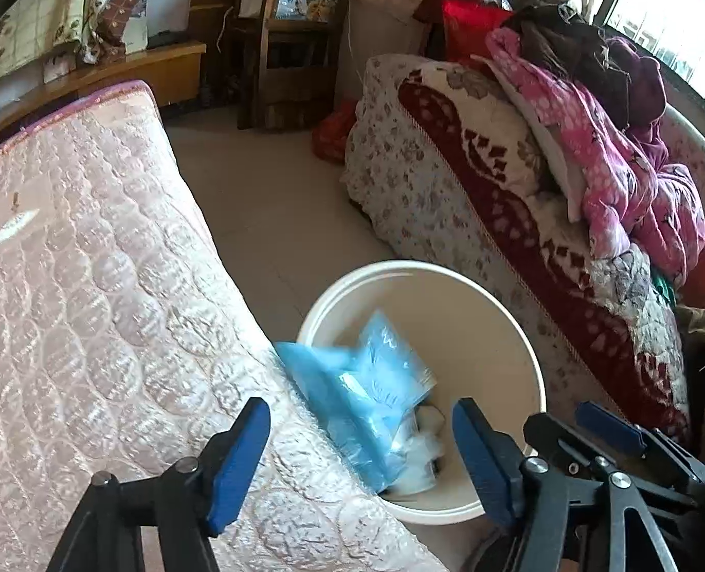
Looking at this photo, what's the depth of the point at <238, 153> in mm? Leave out the unit. -> 1074
How much distance separates the camera from the floor at <267, 215> in mm? Leave out the unit. -> 893
The point at <207, 393> to the point at <220, 313>, how far in mm? Leave out the unit. -> 46
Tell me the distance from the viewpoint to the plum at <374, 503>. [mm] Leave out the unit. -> plum not found
Point to the floral-covered sofa, then give the depth in mm. -> <437, 184>, 623 mm
